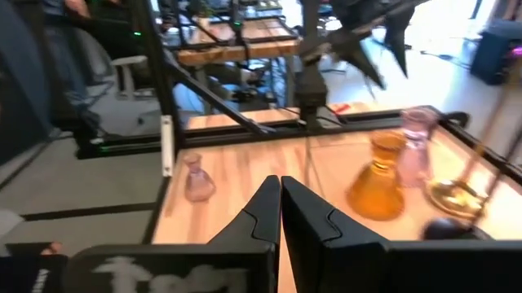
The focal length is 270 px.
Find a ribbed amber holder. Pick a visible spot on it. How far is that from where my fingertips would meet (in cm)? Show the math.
Where the fingertips would meet: pixel (285, 189), depth ≈ 10.9 cm
Ribbed amber holder: pixel (373, 194), depth ≈ 31.6 cm
Forward = object depth - fingertip depth = 31.6 - 10.9 = 20.7 cm
Right of the fingertips ≈ 12.6 cm
Down from the fingertips ≈ 4.1 cm
Total distance = √(forward² + right² + down²) = √(20.7² + 12.6² + 4.1²) = 24.6 cm
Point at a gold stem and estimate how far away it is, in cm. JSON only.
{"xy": [465, 174], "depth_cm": 30.3}
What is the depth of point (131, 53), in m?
1.935
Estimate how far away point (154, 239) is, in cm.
48.0
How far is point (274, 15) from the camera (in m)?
2.395
